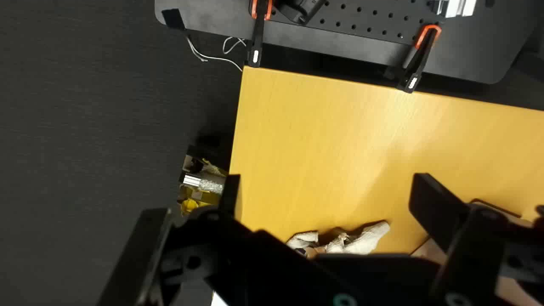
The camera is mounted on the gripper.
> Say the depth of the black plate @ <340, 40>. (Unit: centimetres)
The camera is 50.4cm from the black plate @ <340, 40>.
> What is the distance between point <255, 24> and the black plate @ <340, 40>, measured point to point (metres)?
I get 0.142m.
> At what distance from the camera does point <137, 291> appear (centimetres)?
That's 8.0cm.
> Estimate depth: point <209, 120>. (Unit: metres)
1.460m from the camera.
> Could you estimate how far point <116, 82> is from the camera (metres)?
About 1.345m.
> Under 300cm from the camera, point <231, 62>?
yes
